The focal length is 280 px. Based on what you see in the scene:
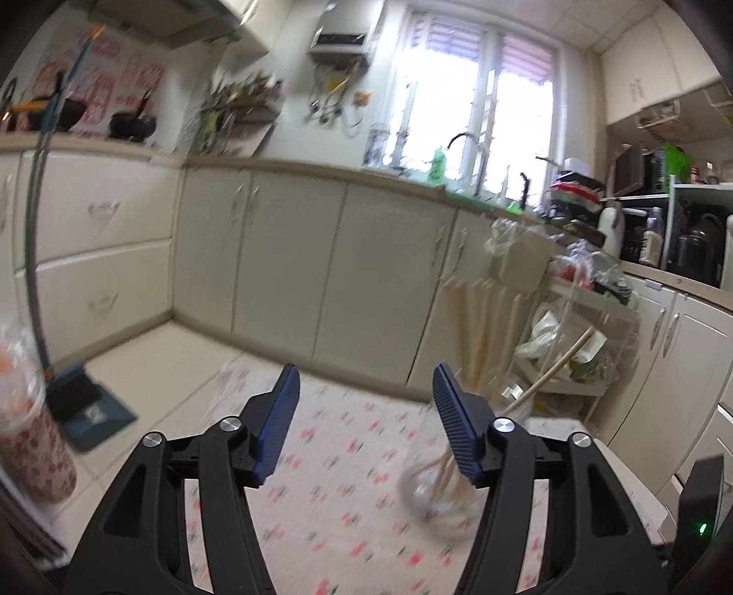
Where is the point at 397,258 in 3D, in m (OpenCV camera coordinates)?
(0.112, -0.133, 0.937)

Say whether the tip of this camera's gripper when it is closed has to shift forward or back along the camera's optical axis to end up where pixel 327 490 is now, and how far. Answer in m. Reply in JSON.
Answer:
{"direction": "forward", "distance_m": 0.064}

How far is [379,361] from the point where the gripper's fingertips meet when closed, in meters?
0.942

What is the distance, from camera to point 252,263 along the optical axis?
1.024m

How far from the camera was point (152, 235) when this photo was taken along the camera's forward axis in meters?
0.912

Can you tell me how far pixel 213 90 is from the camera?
1.200 meters

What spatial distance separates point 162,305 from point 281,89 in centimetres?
136.2

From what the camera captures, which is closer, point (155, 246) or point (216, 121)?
point (155, 246)

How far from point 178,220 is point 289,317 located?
68.7cm

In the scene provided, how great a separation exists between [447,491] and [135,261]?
1220 millimetres

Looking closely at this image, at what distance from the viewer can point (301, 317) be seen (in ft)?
3.449

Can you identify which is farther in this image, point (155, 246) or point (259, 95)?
point (259, 95)

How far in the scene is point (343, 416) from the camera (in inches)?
11.64

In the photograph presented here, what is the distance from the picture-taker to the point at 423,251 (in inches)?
36.15

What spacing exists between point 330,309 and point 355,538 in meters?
0.888

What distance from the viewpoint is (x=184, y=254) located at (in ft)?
3.485

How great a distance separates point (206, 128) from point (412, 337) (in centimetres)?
159.9

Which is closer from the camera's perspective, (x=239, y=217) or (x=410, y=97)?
(x=239, y=217)

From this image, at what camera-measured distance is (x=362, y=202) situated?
912 millimetres

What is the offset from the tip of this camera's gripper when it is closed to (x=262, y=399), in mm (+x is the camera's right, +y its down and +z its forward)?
(-36, 1, -39)

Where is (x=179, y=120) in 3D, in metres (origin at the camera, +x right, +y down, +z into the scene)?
(-1.180, -1.139, 1.246)

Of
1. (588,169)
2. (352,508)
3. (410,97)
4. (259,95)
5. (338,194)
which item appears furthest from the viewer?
(410,97)

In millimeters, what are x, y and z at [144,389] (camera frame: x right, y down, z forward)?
(-746, 311, 706)

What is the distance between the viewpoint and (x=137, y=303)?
35.69 inches

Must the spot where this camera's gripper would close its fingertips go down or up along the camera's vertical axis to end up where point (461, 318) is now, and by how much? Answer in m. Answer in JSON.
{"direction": "up", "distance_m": 0.021}

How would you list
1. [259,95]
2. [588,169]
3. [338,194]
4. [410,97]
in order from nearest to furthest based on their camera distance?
[338,194] → [588,169] → [259,95] → [410,97]

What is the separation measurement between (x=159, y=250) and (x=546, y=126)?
2240 mm
